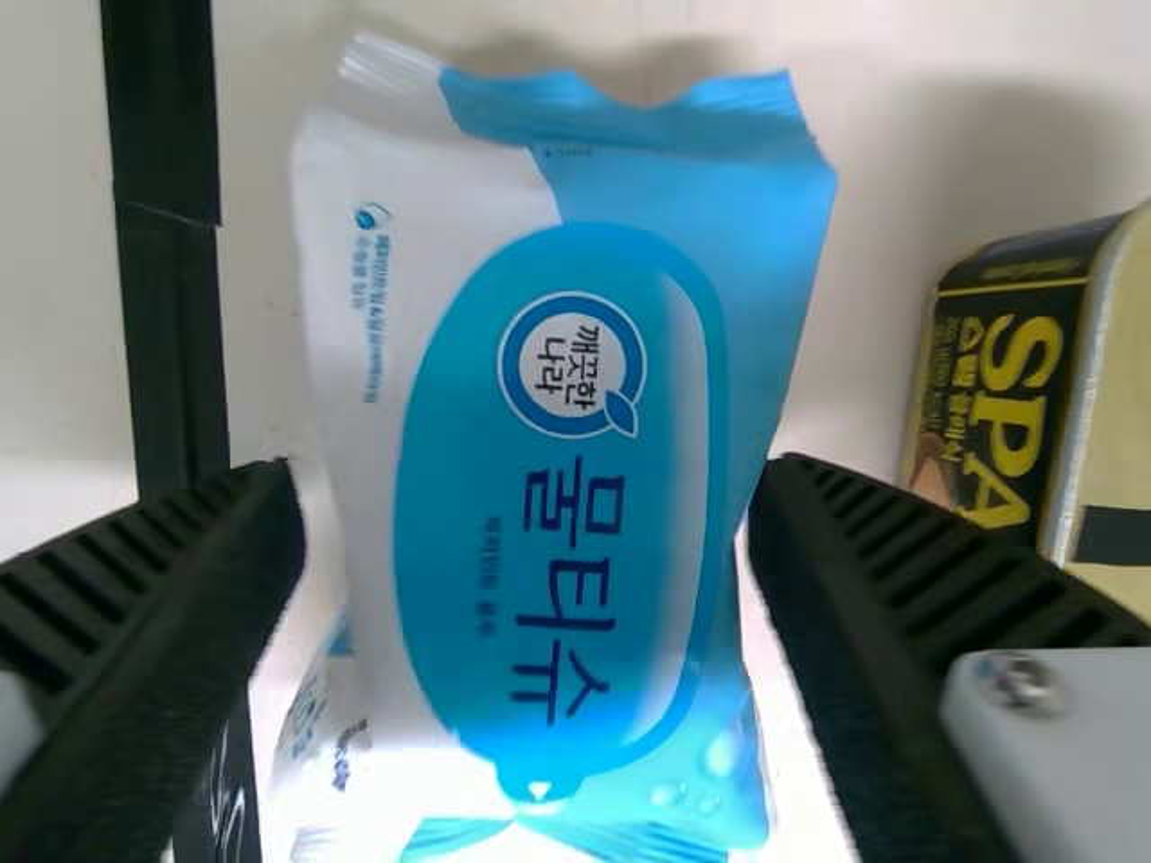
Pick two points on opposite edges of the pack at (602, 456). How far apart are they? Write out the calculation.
Real size ≈ 6.1 cm
Edge pixels: (321, 431), (758, 471)
Size in the image = √((758 - 321)² + (471 - 431)²) = 439 px
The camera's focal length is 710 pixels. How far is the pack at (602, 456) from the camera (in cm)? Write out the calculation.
Distance from the camera = focal length × real size / size in the image = 710 × 6.1 / 439 = 9.9 cm
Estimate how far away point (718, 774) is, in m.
0.109
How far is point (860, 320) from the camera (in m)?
0.160
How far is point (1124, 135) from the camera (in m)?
0.162
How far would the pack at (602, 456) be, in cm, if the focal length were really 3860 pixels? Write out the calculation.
Distance from the camera = focal length × real size / size in the image = 3860 × 6.1 / 439 = 53.6 cm
